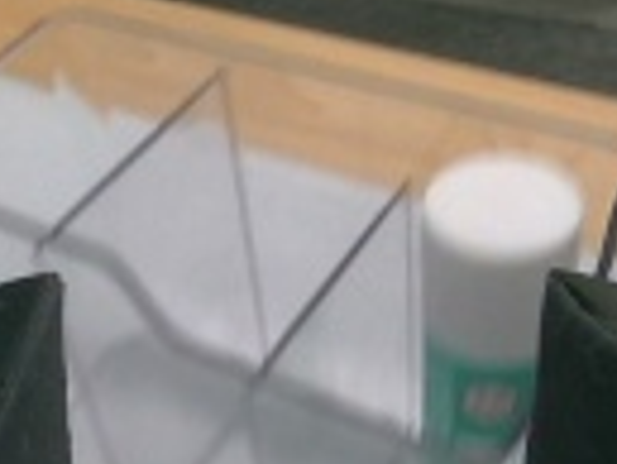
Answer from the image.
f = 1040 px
> is the organizer wall at (x=155, y=203) further away than 10 inches from cam
no
> Distance of the point at (x=155, y=64) from the lens? Spell it out.
nine inches
> Measure how far the point at (x=222, y=198) and the point at (x=265, y=16) are from each other. Spell it out.
fifty-seven inches
